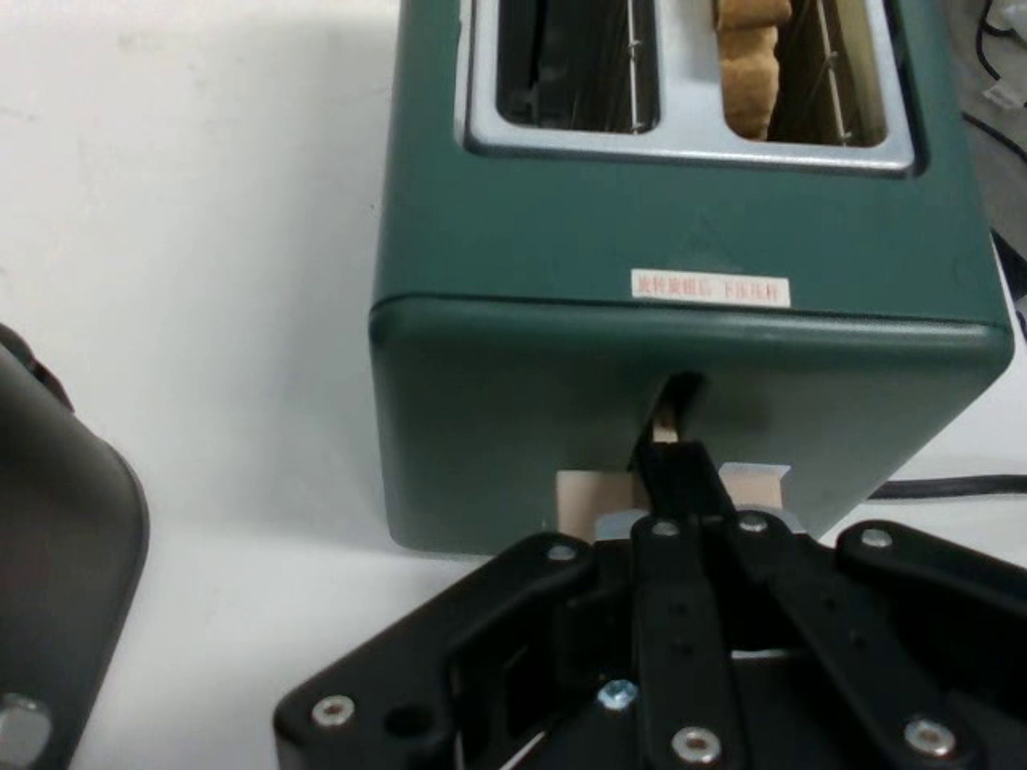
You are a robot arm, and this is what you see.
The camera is 12.3 inches above the tabletop.
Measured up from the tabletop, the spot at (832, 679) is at 8.1 inches.
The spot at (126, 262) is 0.0 inches above the tabletop.
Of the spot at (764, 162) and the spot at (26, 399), the spot at (764, 162) is higher.
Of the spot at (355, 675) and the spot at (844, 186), the spot at (355, 675) is higher.
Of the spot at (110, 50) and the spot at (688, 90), the spot at (688, 90) is higher.
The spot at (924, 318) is 6.3 inches above the tabletop.
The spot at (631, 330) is 6.2 inches above the tabletop.
